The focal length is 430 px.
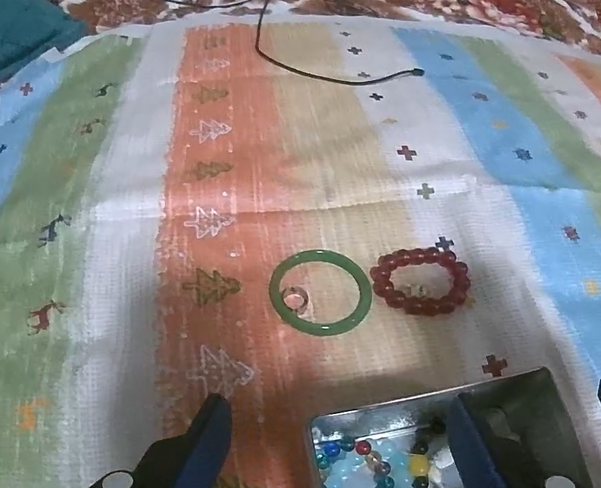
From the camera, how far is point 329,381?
26.3cm

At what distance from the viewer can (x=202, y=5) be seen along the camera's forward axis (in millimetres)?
650

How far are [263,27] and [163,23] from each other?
17.1 cm

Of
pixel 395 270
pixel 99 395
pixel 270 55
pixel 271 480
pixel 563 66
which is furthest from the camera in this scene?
pixel 563 66

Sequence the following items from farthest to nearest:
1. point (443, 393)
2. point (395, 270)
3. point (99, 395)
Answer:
point (395, 270) → point (99, 395) → point (443, 393)

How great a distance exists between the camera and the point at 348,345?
0.920ft

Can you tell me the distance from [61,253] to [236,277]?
0.154 metres

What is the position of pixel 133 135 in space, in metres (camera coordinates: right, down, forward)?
(-0.175, -0.117, 0.415)

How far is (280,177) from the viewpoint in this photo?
381 millimetres

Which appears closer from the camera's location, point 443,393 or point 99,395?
point 443,393

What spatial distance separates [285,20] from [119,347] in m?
0.555

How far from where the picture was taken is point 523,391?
214 millimetres

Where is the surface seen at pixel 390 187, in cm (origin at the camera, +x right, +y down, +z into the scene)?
(8.0, -5.1, 37.6)

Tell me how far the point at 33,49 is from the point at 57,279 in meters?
0.495

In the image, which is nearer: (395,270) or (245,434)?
(245,434)

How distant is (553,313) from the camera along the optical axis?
296mm

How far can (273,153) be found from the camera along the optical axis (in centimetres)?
40.2

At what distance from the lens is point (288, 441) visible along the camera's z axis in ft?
0.768

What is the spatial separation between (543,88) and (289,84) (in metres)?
0.394

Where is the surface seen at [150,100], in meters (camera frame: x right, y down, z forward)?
(-0.175, -0.169, 0.456)

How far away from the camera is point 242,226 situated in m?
0.341

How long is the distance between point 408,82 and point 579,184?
0.798ft

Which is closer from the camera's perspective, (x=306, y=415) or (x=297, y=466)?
(x=297, y=466)
